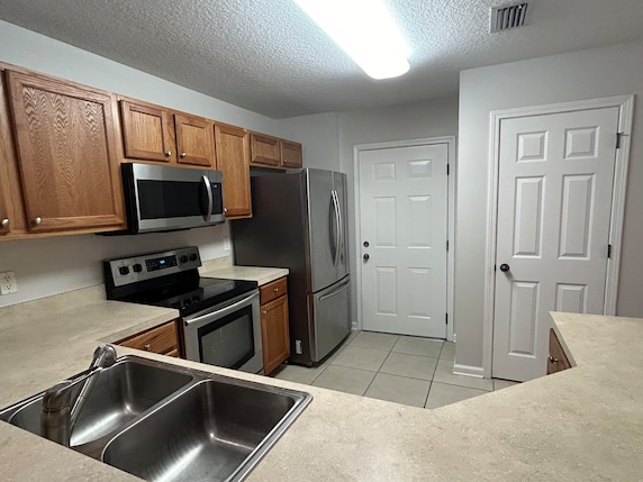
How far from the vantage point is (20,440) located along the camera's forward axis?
740 millimetres

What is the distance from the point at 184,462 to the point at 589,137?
2900 millimetres

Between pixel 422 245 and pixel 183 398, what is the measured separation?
288 cm

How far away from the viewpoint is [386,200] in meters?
3.59

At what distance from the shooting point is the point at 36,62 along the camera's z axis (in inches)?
74.5

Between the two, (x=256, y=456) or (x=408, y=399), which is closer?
(x=256, y=456)

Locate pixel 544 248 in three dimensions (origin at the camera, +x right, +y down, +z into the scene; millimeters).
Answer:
(1616, 59, 2498)

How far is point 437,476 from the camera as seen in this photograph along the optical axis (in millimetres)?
624

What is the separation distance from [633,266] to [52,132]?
11.4 feet

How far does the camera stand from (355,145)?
3.66 metres

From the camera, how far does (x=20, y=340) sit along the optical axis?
1511mm

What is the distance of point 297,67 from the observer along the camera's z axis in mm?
2454

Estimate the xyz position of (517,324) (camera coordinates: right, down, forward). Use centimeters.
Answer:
(150, 64, 262)

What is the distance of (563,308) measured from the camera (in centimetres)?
249

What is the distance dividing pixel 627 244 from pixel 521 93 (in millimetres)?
1250

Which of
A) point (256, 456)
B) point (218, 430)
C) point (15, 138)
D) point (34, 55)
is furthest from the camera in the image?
point (34, 55)

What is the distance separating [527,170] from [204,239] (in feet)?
8.39

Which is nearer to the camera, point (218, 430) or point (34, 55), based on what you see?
point (218, 430)

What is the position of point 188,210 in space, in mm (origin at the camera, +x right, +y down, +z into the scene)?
(-860, -193, 2269)

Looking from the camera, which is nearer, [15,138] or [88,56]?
[15,138]

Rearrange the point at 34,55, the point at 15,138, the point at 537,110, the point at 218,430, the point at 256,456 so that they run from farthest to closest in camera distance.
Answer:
the point at 537,110 > the point at 34,55 > the point at 15,138 > the point at 218,430 > the point at 256,456

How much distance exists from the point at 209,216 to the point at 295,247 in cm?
80

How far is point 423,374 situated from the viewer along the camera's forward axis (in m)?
2.84
